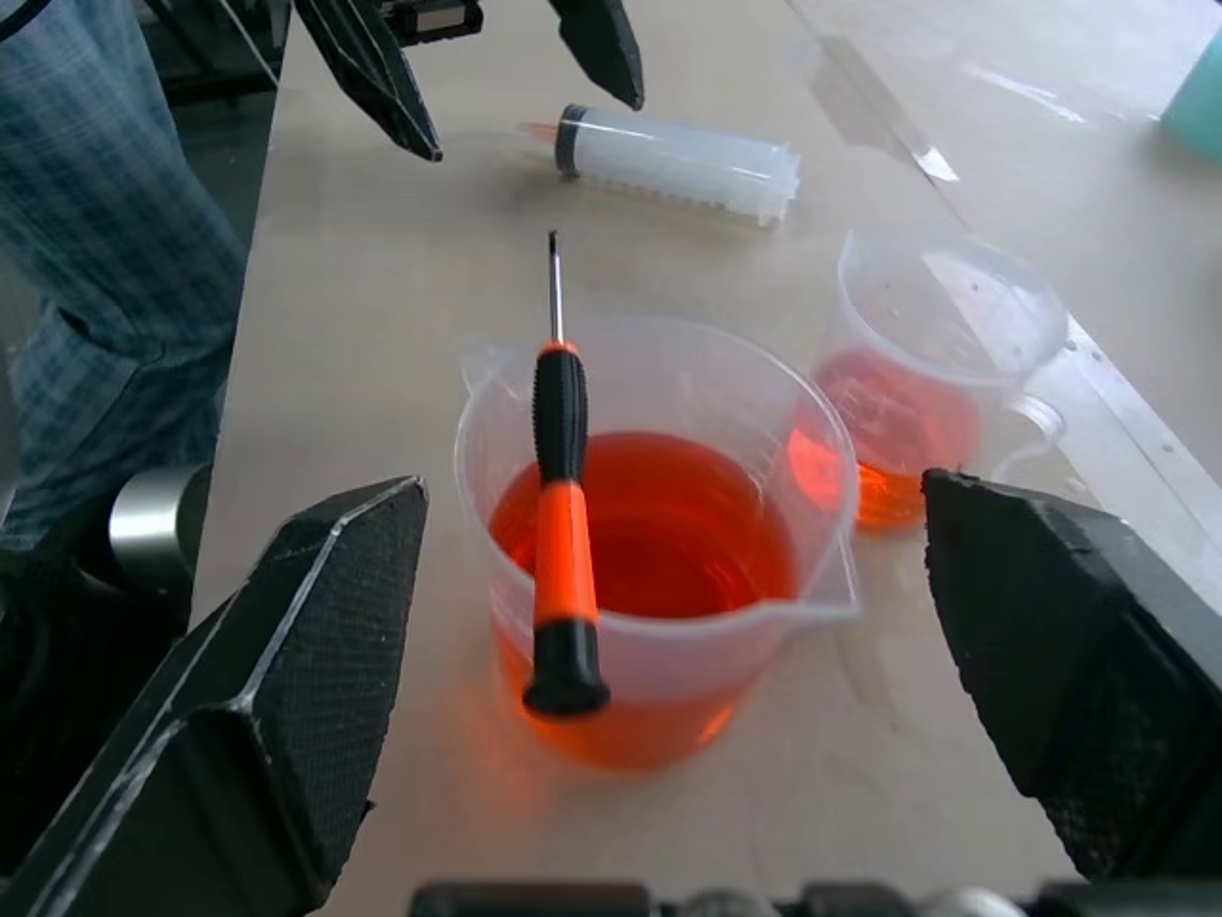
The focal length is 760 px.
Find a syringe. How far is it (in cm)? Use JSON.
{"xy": [680, 155], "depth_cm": 38.4}
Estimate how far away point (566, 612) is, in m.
0.13
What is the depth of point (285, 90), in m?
0.51
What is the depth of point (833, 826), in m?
0.21
